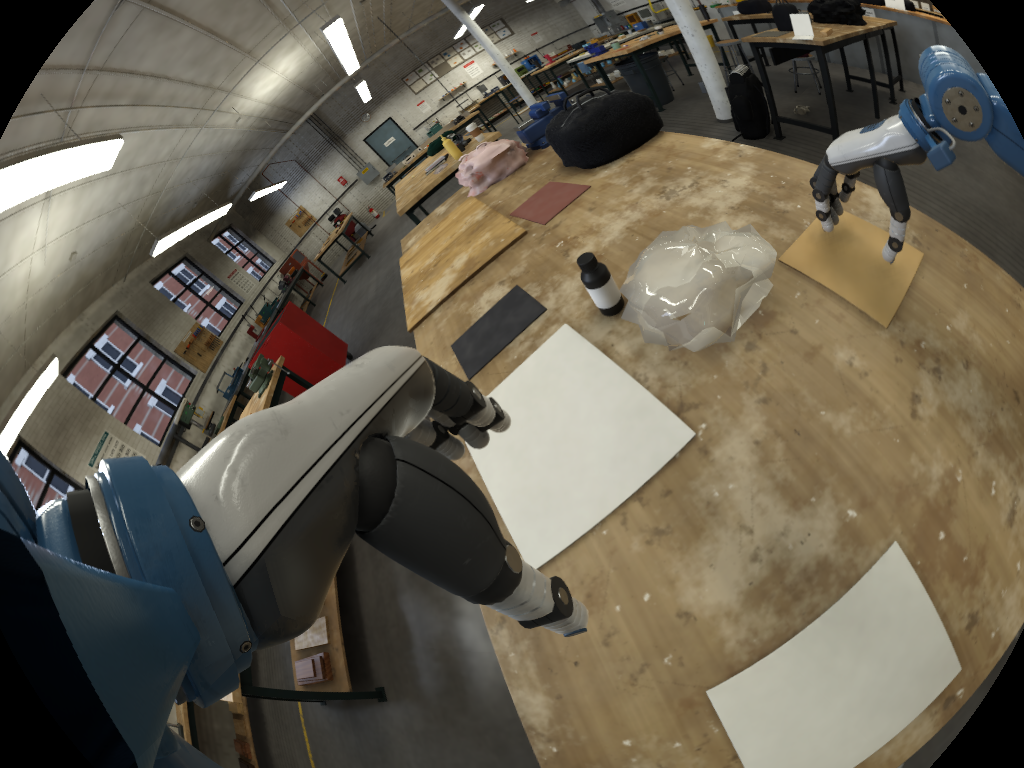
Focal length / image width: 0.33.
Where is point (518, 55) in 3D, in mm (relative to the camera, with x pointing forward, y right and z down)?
(6967, 197, -9961)

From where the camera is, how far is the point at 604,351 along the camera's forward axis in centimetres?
49.9

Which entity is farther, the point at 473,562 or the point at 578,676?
the point at 578,676

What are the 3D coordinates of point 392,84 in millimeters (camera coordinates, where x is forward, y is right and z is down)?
(6642, -3390, -8495)

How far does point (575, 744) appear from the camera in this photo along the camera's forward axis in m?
0.221

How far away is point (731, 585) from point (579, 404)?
0.307 meters

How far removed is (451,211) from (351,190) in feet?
31.820

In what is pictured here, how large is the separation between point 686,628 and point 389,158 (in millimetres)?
11089

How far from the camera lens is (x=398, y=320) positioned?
3.294m

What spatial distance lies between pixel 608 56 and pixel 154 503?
4631mm

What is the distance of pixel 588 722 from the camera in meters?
0.233

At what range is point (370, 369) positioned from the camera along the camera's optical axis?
123 millimetres

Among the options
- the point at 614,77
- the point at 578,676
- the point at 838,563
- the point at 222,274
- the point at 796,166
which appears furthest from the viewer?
the point at 222,274

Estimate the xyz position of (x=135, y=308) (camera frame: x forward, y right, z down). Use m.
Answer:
(3.059, -6.238, -1.251)

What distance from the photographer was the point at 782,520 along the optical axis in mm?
249

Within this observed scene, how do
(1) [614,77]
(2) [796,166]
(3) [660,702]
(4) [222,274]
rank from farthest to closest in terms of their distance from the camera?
(4) [222,274] → (1) [614,77] → (2) [796,166] → (3) [660,702]

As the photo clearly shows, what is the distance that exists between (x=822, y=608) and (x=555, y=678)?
294mm

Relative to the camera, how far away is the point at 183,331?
13.053 ft

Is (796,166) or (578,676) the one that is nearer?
(578,676)

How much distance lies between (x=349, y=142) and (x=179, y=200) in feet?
18.173

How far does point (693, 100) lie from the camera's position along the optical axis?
2598 mm

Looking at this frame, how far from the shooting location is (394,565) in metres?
1.645

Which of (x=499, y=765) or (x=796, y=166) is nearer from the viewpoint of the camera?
(x=796, y=166)
